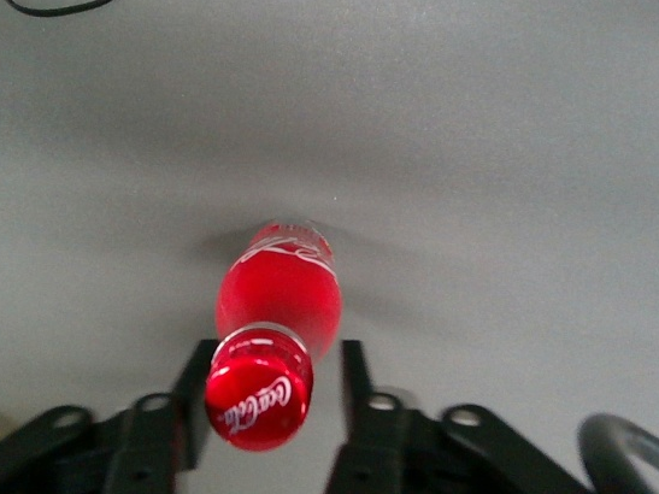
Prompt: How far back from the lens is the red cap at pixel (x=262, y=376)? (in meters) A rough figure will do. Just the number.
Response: 0.11

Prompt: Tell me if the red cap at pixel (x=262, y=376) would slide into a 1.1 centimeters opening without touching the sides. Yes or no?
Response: No

